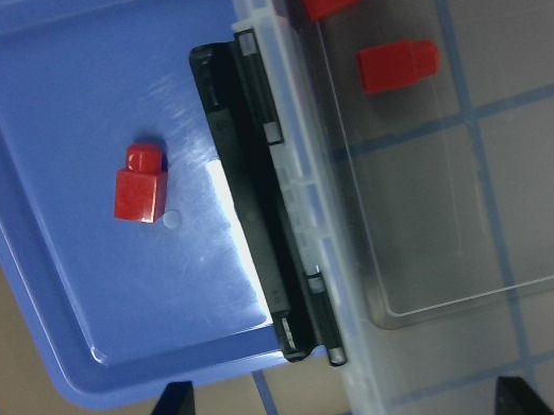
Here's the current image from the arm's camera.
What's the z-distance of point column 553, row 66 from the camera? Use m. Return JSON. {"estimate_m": 0.385}
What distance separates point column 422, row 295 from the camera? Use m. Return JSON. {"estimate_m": 0.427}
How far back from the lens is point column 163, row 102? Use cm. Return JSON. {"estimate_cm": 39.8}
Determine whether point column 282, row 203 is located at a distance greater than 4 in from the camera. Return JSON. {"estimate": true}
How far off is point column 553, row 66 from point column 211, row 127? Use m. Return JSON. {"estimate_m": 0.295}
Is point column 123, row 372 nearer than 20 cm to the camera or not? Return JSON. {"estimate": false}
